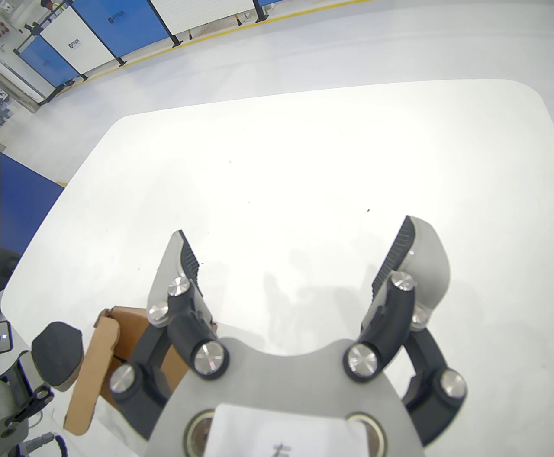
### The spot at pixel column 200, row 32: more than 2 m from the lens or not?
Yes

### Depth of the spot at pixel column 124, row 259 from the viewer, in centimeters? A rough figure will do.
Somewhere near 34 cm.

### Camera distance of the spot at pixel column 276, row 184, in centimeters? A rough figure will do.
Roughly 32 cm.

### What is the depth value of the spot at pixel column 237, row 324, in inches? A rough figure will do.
Somewhere near 10 in.

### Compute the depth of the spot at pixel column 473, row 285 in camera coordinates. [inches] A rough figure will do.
Around 8 in.

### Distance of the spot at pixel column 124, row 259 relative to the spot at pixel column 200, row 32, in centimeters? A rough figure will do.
Just about 419 cm.

